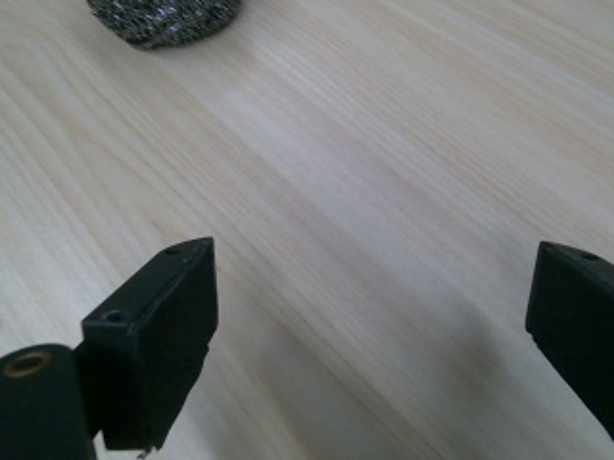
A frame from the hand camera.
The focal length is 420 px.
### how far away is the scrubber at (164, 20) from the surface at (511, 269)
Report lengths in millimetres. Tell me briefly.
Somewhere around 143 mm.

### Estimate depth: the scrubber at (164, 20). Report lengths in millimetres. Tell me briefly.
Close to 148 mm.

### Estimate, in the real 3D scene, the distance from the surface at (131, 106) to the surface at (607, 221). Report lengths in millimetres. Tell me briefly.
About 166 mm apart.

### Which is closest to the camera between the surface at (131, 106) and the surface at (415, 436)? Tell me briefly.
Going with the surface at (415, 436).

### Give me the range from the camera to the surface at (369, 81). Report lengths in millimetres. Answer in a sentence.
I'd say 151 mm.

